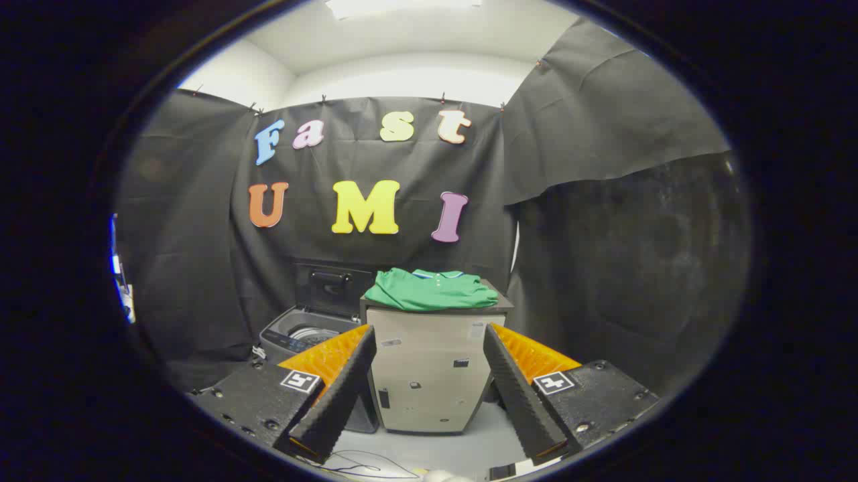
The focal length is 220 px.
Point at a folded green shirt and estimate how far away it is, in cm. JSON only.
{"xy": [430, 290], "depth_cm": 57.6}
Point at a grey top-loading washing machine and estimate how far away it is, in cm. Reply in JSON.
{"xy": [305, 333], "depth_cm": 66.6}
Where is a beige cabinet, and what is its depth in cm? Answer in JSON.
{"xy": [429, 375], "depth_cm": 51.1}
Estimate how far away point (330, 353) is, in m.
0.10
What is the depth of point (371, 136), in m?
1.01
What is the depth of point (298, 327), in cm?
69.5
